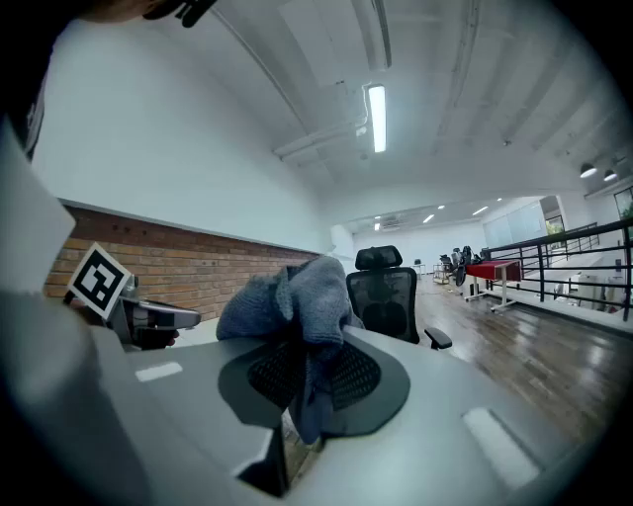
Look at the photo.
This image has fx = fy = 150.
Distance of the point at (296,229) from the lens? Measure in m. Round it. -> 2.2 m
Tell me how far it is between the point at (436,285) and the point at (370,214). Measure in m. Round it. -> 3.4 m
Find the depth of the point at (344,182). Measure in m. Round it. -> 3.2 m
Give me the range from the camera to the point at (370,214). Measure in m. Round it. -> 3.0 m
